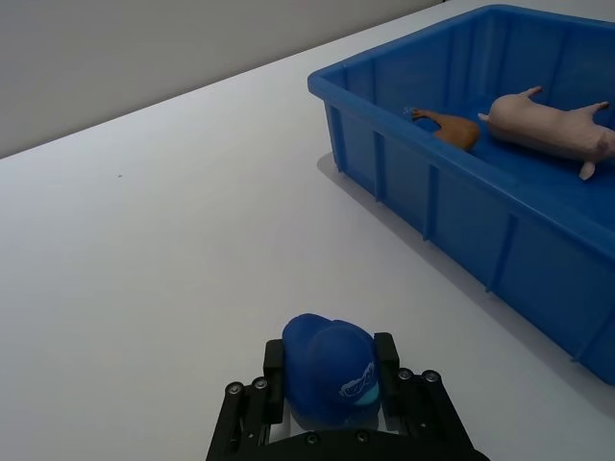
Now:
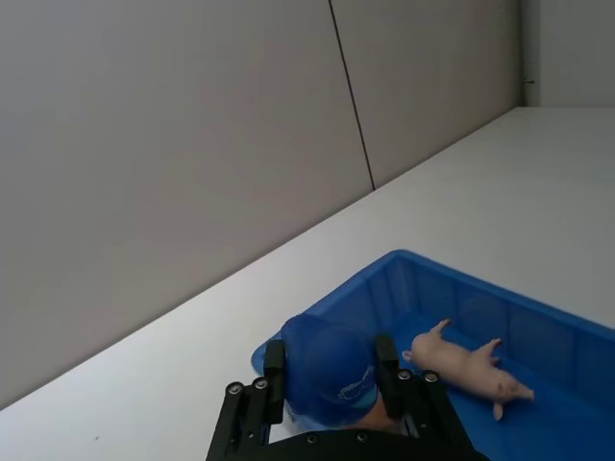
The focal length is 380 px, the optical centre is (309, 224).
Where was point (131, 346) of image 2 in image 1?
[156, 105]
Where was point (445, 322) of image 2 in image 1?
[536, 89]
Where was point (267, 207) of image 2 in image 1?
out of view
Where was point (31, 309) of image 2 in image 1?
[46, 34]
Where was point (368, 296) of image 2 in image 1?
[446, 53]
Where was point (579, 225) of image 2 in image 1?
out of view
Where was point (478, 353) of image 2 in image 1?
[577, 112]
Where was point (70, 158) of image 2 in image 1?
out of view
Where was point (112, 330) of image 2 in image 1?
[136, 90]
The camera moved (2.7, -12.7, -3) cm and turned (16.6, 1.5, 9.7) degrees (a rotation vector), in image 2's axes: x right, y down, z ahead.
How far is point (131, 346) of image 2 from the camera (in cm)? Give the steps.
Same point in image 1: (156, 105)
Lens distortion: small
Corrected for the turn = (156, 105) rotated by (-16.6, -1.5, -9.7) degrees = (142, 245)
Shift in y = 245 − 346 = -101 px
Pixels from centre = 245 − 224 = 21 px
Depth = (focal length × move down − pixels from centre × move ahead) / shift = (380 × (-12.7) − 21 × (-3)) / (-101) = (-4826 − (-63)) / (-101) = -4763 / (-101) = 47.2 cm
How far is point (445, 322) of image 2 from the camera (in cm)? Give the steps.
Same point in image 1: (536, 89)
Lens distortion: small
Corrected for the turn = (536, 89) rotated by (-16.6, -1.5, -9.7) degrees = (493, 173)
Shift in y = 173 − 322 = -149 px
Pixels from centre = 173 − 224 = -51 px
Depth = (focal length × move down − pixels from centre × move ahead) / shift = (380 × (-12.7) − (-51) × (-3)) / (-149) = (-4826 − 153) / (-149) = -4979 / (-149) = 33.4 cm
